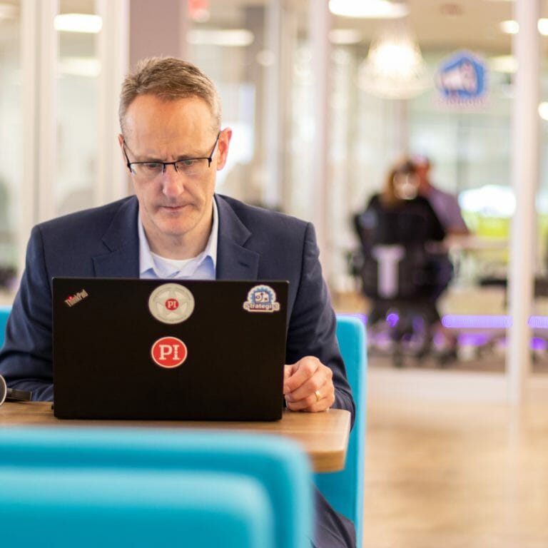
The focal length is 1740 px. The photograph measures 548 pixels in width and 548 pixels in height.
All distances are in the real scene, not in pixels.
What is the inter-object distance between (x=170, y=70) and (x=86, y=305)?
79 centimetres

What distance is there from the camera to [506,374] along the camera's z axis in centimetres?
1151

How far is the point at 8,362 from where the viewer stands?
3250mm

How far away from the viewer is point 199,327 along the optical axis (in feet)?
8.09

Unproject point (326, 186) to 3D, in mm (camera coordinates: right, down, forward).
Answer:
(353, -589, 11689)

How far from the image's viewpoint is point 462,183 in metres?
14.0

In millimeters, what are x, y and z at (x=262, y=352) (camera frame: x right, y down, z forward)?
(-16, 112, 2485)

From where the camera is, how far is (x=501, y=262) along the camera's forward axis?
12292mm

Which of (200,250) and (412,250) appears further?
(412,250)

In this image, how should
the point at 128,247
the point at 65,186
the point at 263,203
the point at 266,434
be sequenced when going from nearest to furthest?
the point at 266,434, the point at 128,247, the point at 65,186, the point at 263,203

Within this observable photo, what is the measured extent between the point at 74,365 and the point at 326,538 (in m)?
0.70

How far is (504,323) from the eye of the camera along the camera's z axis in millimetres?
12030

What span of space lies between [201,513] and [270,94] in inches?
569

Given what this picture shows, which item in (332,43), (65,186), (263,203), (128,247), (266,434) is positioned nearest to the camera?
(266,434)

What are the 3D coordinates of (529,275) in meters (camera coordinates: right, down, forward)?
(1.64, 0.01, 11.16)

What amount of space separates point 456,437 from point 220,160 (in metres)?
6.05

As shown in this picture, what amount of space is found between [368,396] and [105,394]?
8.91 metres

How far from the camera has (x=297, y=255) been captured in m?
3.46

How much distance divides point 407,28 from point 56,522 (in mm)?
12285

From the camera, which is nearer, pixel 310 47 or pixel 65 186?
pixel 65 186

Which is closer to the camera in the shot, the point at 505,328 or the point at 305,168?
the point at 505,328

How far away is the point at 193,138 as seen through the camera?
124 inches

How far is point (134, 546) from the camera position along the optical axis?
1428 mm
